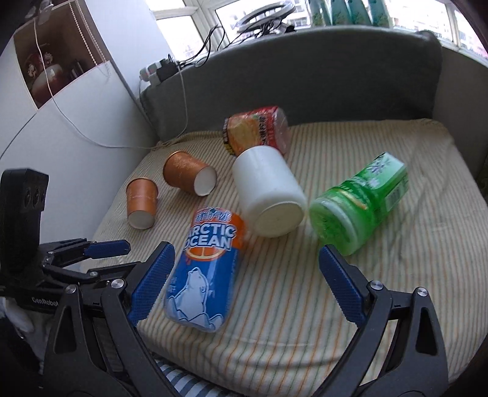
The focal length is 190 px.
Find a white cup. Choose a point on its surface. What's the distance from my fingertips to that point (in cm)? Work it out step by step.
Where the fingertips would meet: pixel (246, 245), depth ≈ 12.9 cm
White cup: pixel (271, 197), depth ≈ 17.2 cm
Forward = object depth - fingertip depth = 17.2 - 12.9 = 4.3 cm
Right of the fingertips ≈ 2.3 cm
Down from the fingertips ≈ -3.3 cm
Distance = √(forward² + right² + down²) = √(4.3² + 2.3² + (-3.3)²) = 5.9 cm
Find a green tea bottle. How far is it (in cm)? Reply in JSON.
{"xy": [346, 214], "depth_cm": 13.4}
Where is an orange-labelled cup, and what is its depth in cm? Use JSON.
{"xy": [141, 191], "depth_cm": 30.5}
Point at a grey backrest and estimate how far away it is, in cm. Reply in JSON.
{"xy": [336, 73], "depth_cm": 28.1}
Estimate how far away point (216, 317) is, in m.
0.13
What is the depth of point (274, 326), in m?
0.14
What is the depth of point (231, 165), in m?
0.34
